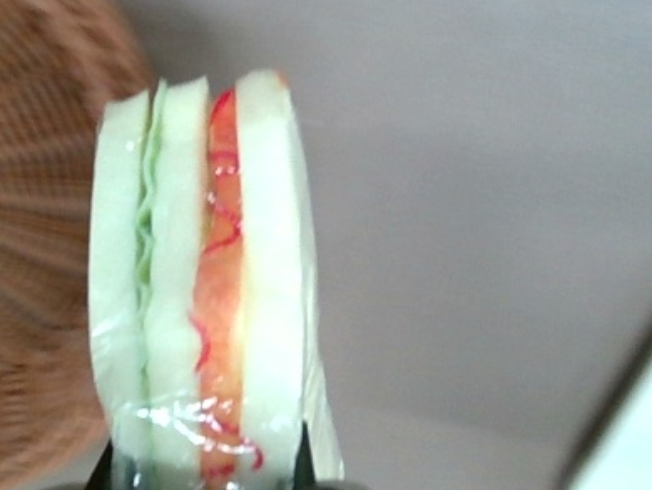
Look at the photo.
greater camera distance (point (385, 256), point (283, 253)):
Point (385, 256).
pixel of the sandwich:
(203, 311)
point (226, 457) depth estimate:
0.13 m.
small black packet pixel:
Not in this picture.
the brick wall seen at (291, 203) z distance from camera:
Not in frame.
